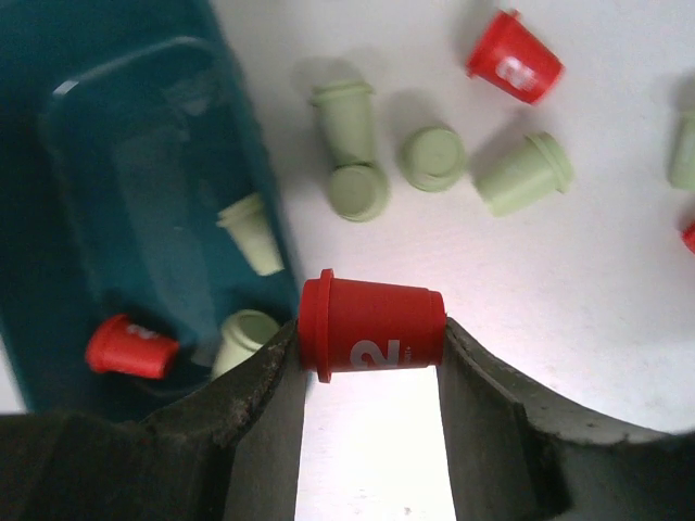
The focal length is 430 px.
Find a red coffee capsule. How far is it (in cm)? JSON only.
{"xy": [358, 326], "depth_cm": 12.6}
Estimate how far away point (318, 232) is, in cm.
25.9
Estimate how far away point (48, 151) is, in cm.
27.1
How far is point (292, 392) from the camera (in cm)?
11.3
